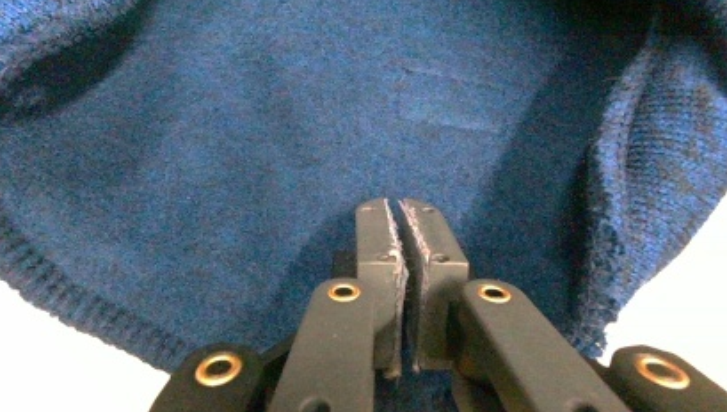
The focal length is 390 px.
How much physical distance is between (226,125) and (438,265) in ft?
0.259

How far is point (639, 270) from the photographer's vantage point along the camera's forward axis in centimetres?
9.5

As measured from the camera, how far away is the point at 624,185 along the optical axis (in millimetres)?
103

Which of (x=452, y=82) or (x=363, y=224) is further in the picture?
(x=452, y=82)

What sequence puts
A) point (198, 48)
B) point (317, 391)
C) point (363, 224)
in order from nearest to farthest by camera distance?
1. point (317, 391)
2. point (363, 224)
3. point (198, 48)

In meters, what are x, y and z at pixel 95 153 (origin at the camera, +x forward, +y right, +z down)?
(0.108, -0.076, -0.015)

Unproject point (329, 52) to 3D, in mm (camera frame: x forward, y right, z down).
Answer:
(125, -11, -50)

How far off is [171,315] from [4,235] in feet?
0.143

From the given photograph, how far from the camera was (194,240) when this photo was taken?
10.7cm

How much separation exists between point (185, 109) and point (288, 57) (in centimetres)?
3.6

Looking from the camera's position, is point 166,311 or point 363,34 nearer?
point 166,311

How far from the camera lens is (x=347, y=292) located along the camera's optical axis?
7.3cm

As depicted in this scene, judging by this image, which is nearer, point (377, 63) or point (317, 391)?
point (317, 391)

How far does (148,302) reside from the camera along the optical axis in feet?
0.322

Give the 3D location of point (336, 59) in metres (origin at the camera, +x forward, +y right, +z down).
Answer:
(0.125, -0.009, -0.048)

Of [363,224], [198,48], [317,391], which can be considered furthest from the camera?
[198,48]

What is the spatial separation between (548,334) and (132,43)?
13.0 cm

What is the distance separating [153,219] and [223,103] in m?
0.040

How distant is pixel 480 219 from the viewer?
0.397 feet

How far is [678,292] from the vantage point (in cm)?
12.6

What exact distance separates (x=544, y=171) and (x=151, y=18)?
0.129 metres

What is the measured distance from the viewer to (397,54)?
0.421ft

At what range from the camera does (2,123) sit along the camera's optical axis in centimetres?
9.6
